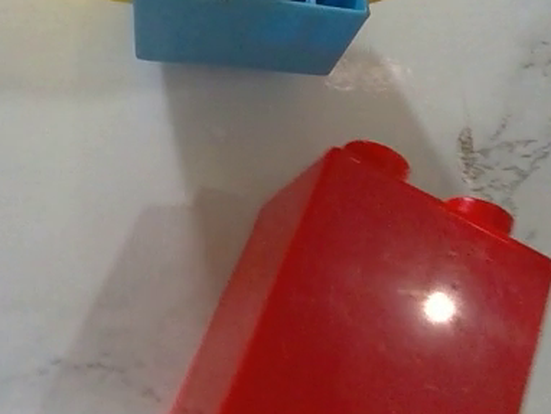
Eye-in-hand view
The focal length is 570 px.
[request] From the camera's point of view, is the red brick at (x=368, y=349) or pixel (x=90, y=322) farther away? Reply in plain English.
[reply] Pixel (x=90, y=322) sits farther back.
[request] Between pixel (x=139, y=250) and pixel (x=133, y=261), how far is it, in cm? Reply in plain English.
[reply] About 0.2 cm.
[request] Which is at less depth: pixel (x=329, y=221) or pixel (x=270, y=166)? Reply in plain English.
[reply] Pixel (x=329, y=221) is in front.
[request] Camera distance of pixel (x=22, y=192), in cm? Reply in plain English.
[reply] I'd say 8.4 cm.
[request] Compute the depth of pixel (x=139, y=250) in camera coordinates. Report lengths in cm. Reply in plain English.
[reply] I'd estimate 8.7 cm.
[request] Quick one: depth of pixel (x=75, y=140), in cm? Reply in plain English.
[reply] The camera is 8.8 cm from pixel (x=75, y=140).
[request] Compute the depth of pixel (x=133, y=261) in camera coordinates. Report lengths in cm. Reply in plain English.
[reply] Looks like 8.6 cm.
